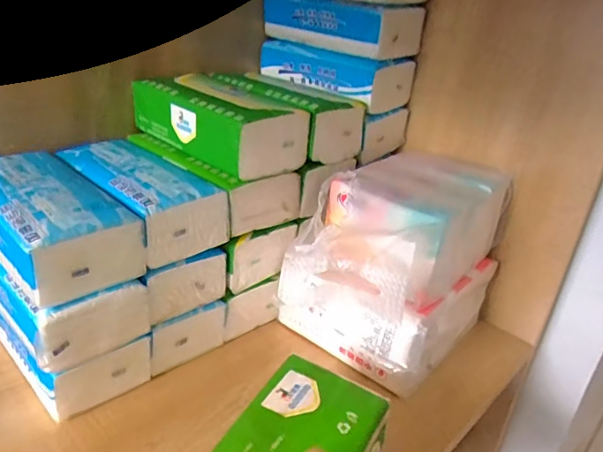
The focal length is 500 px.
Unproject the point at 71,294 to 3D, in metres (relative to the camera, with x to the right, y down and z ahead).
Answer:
(-0.168, 0.050, 0.366)

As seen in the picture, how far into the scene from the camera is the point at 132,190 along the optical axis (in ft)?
1.35

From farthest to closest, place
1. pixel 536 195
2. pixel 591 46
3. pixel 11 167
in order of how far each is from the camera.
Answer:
pixel 536 195
pixel 591 46
pixel 11 167

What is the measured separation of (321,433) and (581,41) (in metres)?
0.43

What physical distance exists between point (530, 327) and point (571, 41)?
0.31 m

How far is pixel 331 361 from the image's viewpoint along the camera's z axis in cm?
51.2

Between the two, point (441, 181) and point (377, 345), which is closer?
point (377, 345)

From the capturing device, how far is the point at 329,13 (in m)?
0.56

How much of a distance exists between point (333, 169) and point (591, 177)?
260 millimetres

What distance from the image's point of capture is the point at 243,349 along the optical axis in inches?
20.25

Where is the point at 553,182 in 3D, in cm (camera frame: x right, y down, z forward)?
(26.3, -4.6, 52.3)

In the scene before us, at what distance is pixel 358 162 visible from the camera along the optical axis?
1.904 feet

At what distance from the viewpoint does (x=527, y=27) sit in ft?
1.67

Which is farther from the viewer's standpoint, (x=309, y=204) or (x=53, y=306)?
(x=309, y=204)

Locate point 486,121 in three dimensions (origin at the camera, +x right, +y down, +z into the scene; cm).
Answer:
(20.7, -11.7, 55.8)

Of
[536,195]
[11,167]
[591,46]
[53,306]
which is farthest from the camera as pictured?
[536,195]

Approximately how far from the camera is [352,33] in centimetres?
54.6

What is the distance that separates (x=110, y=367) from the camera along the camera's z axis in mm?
414

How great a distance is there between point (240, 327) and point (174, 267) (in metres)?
0.12

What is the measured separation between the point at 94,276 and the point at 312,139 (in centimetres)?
24.1

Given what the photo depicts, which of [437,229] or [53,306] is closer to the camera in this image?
[53,306]

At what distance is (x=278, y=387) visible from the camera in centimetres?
38.2

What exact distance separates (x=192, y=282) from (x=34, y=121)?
21.5cm
